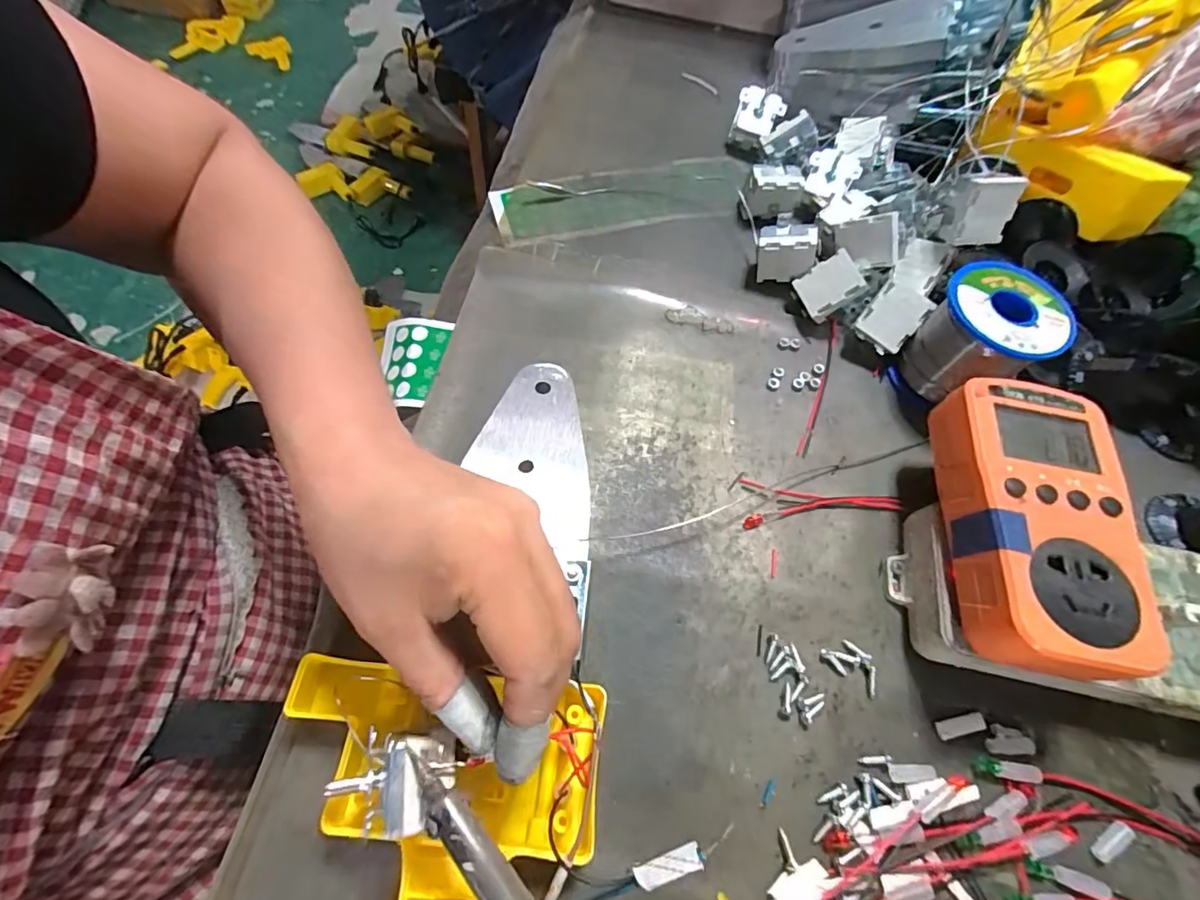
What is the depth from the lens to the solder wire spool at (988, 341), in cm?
29.8
